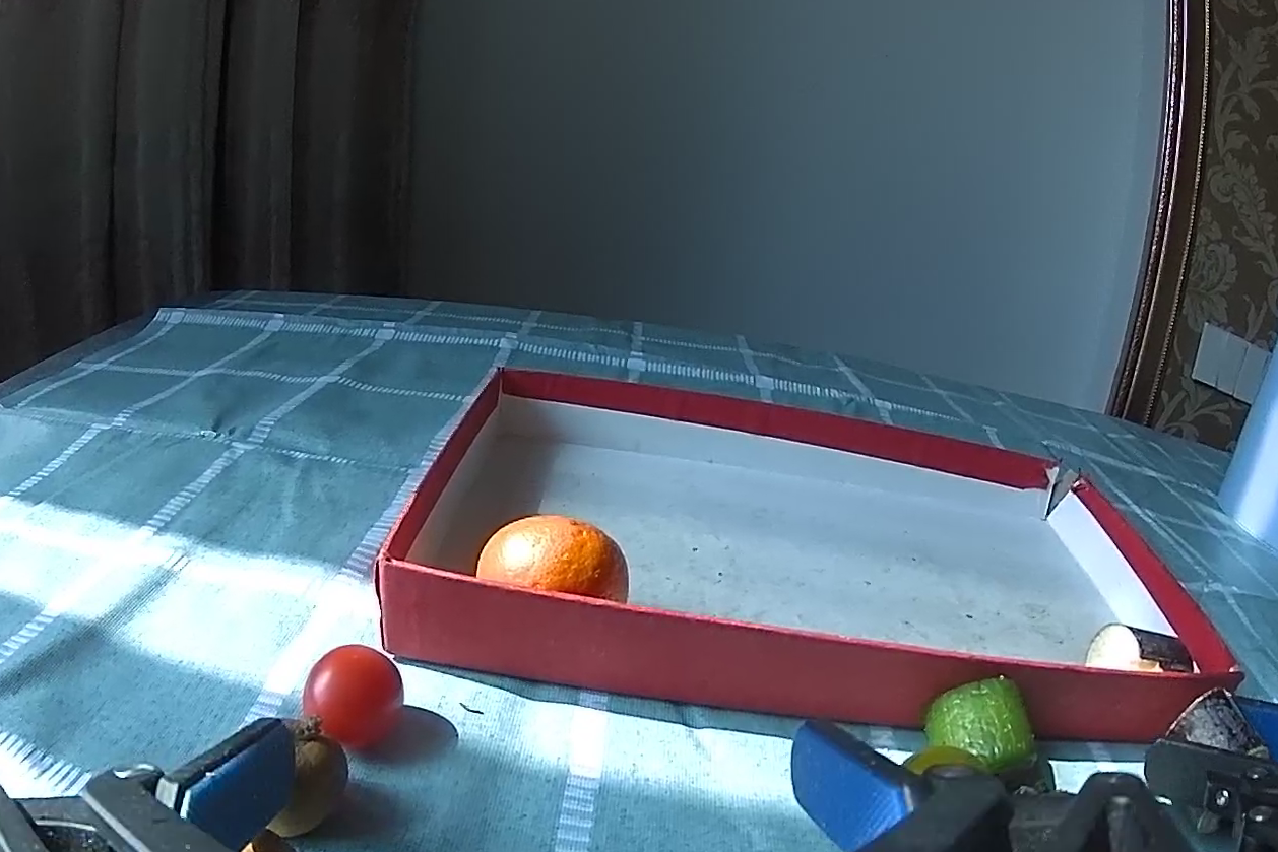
- In which direction, left or right, would the red tomato located at (358, 692) need to slide to be horizontally centred in this wrist-camera image?
= right
- Tell me which way the small brown round fruit located at (318, 760) should move sideways to be centred in the frame.
= right
- Moving the red tomato located at (358, 692) horizontally to reach the orange located at (555, 553): right or left?
= right
- To get the orange located at (555, 553) onto the red tomato located at (358, 692), is the required image direction down or up?
= down
- The orange located at (555, 553) remains still. In the picture, must the small brown round fruit located at (318, 760) travel down or up to get to it?
= up
